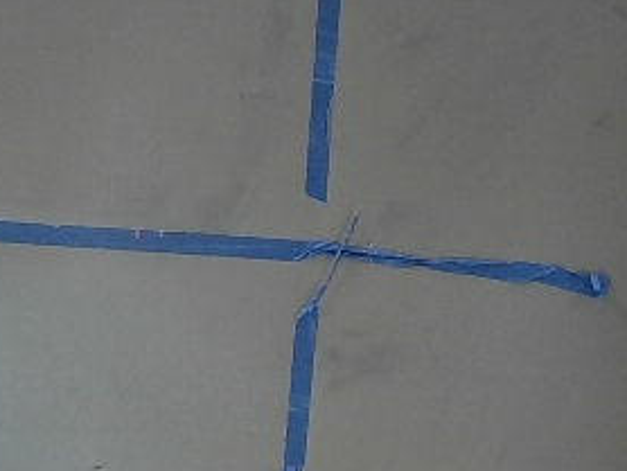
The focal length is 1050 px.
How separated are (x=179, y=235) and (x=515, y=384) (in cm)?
17.1

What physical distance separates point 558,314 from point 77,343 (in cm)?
22.3

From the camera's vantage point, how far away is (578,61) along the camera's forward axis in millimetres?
488

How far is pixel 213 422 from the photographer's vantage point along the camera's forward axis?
19.07 inches

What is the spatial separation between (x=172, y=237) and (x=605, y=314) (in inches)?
7.96

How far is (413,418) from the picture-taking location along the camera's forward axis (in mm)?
490

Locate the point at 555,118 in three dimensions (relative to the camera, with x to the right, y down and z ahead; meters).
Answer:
(0.108, -0.052, 0.489)

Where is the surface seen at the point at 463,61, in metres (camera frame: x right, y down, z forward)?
(0.066, -0.077, 0.485)

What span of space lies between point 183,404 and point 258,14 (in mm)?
181

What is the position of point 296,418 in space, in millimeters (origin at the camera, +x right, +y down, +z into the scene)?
(-8, 86, 487)

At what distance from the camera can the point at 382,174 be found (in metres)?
0.485

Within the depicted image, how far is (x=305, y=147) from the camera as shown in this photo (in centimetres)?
48.2

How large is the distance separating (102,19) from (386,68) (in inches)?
5.09

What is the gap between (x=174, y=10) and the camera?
477 millimetres

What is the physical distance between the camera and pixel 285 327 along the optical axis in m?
0.485

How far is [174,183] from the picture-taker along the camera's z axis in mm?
479

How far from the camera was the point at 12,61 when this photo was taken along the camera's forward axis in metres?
0.473

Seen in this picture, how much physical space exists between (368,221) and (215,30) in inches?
4.35
